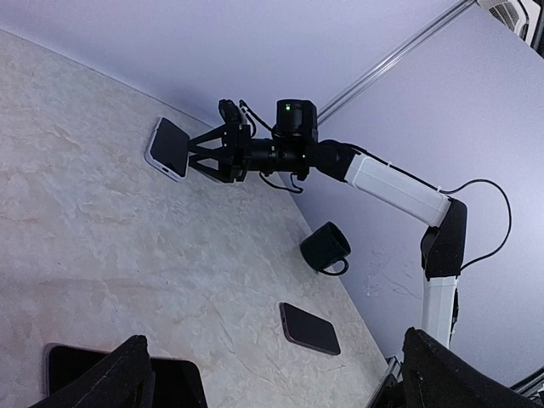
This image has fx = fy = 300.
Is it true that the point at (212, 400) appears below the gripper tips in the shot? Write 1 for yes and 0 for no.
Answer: 1
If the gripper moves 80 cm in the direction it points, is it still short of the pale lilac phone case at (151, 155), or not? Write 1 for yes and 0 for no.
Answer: 0
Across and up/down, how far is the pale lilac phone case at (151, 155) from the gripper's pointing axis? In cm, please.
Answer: left by 18.2 and down by 3.3
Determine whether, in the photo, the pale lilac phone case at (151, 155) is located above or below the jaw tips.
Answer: above
